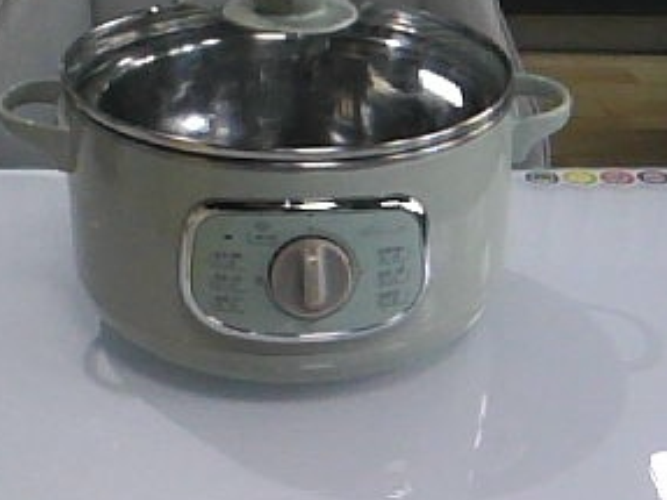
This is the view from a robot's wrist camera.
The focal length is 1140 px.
the electric pot @ 287,156 width, estimated:
0.25 meters.
the electric pot @ 287,156 depth value:
0.52 meters.
depth of the lid @ 156,89:
0.58 meters.
